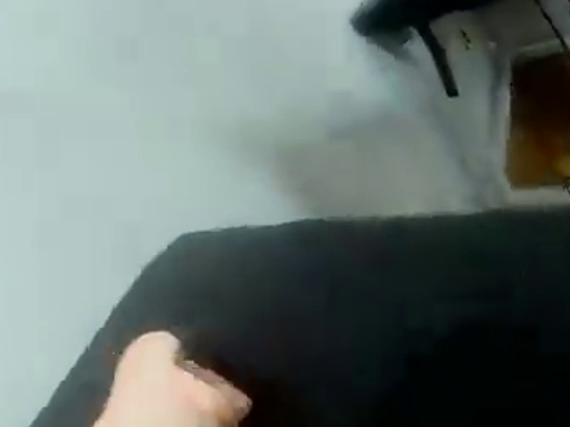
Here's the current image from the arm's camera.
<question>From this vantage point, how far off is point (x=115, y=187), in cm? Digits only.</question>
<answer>48.0</answer>
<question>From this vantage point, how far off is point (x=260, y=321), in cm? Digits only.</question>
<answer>18.7</answer>
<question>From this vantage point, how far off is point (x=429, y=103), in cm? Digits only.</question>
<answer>96.5</answer>
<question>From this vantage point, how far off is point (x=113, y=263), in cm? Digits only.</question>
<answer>47.3</answer>
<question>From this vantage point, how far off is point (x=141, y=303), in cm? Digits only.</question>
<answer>37.9</answer>
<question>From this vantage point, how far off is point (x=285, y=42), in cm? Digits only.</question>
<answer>66.4</answer>
